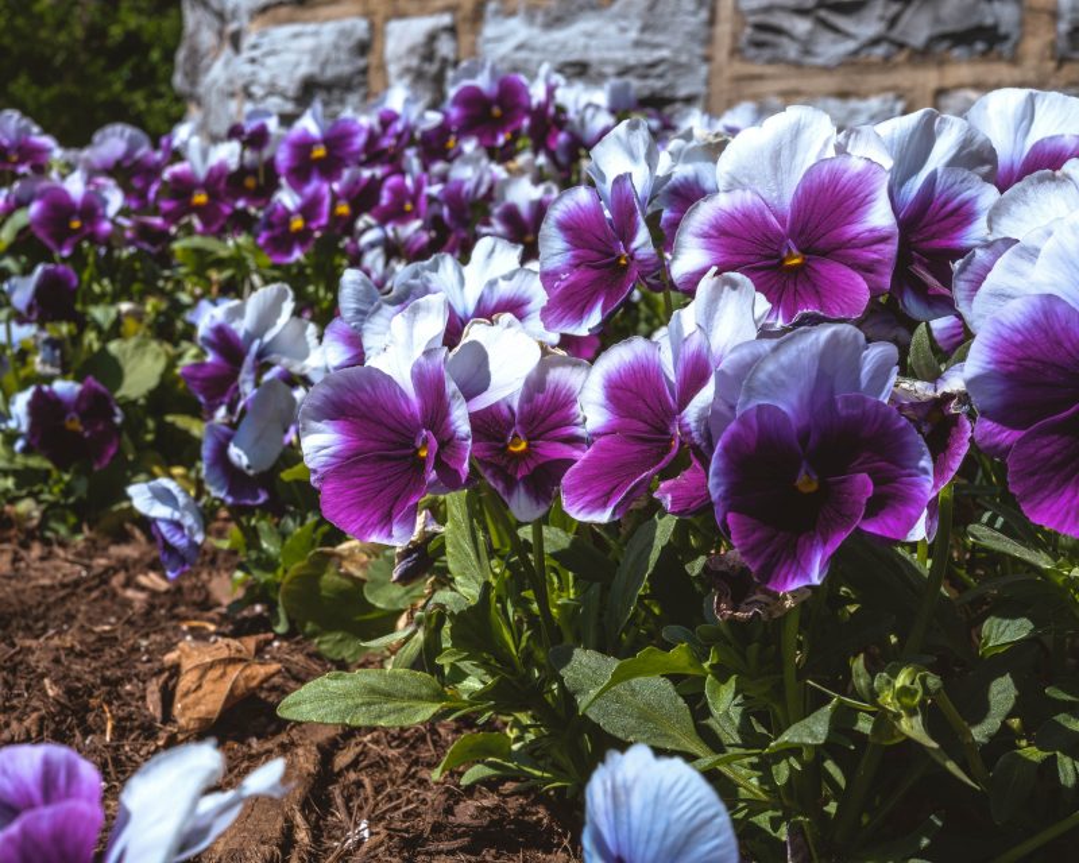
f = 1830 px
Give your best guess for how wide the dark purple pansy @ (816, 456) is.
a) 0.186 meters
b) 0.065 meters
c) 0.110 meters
b)
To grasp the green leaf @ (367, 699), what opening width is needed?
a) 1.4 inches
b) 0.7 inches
b)
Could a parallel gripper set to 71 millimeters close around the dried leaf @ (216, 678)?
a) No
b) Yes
b)
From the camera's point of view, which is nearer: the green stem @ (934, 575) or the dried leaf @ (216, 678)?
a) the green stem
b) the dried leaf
a)
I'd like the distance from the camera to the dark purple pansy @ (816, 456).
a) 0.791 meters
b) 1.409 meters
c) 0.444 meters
c)
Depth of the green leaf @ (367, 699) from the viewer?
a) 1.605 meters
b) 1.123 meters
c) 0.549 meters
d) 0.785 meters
c)
